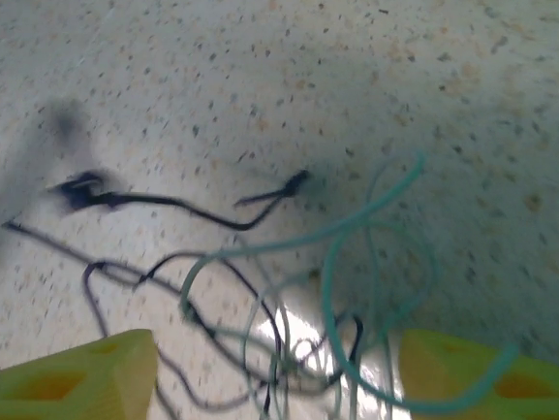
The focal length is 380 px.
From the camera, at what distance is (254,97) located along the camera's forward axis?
13.6 centimetres

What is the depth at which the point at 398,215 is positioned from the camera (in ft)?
0.372

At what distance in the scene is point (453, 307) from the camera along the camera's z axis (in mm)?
107

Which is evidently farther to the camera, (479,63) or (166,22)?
(166,22)

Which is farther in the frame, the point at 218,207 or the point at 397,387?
the point at 218,207

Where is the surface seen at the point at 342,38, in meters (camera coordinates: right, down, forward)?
(0.020, -0.055, 0.121)

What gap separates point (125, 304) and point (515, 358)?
0.483 ft

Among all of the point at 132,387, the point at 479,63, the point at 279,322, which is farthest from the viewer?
the point at 279,322

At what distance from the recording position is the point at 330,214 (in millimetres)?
123

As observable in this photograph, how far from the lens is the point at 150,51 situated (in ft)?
0.521

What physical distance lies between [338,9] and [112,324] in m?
0.158

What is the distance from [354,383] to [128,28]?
0.553 feet

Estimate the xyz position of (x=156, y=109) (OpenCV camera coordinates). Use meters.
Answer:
(-0.052, -0.042, 0.157)

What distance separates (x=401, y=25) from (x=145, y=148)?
0.109 meters

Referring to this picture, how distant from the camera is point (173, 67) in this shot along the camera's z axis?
153mm

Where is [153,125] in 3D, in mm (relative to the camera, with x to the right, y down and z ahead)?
(-53, -36, 158)

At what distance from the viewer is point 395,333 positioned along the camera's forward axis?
4.49 inches

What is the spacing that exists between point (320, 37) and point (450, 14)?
0.039m

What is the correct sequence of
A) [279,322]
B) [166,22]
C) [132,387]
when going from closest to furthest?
[132,387] < [279,322] < [166,22]

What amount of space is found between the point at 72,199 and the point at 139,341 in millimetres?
128

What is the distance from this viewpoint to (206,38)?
5.73 inches

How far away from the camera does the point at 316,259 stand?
12.6 centimetres
